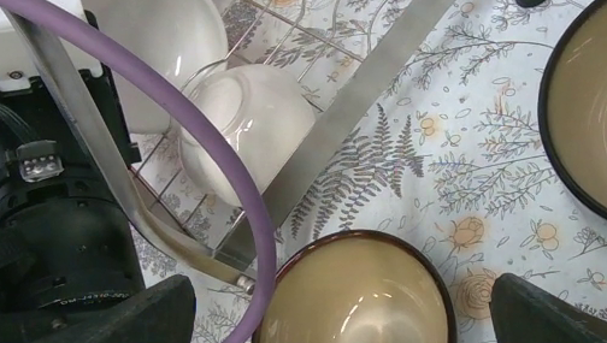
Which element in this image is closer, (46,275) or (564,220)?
(46,275)

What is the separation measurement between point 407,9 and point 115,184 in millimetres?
188

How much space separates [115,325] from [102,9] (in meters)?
0.32

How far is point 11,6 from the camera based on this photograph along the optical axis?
171mm

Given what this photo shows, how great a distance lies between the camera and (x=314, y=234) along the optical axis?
359mm

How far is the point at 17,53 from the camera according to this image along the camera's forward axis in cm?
22.6

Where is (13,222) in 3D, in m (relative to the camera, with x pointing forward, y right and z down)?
(0.226, -0.121, 0.022)

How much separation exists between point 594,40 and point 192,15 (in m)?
0.28

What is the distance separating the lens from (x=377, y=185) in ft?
1.15

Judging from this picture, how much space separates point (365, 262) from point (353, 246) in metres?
0.01

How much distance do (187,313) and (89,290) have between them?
9.0cm

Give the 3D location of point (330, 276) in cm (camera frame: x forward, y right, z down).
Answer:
(29.3, 1.6, 6.0)

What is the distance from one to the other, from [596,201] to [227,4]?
0.41m

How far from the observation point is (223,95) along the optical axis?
0.33 meters

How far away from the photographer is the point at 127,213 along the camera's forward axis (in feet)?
0.76

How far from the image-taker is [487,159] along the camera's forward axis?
1.043 ft

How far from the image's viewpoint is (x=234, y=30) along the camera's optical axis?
0.50 metres

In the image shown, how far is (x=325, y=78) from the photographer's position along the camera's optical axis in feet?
1.36

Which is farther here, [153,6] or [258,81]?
[153,6]

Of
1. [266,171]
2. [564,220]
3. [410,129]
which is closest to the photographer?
[564,220]

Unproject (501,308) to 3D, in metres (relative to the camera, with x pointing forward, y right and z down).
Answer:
(0.134, 0.053, 0.037)

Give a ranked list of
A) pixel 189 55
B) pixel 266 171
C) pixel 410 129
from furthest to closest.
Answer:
pixel 189 55 → pixel 410 129 → pixel 266 171

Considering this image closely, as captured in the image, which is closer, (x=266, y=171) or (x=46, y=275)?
(x=46, y=275)
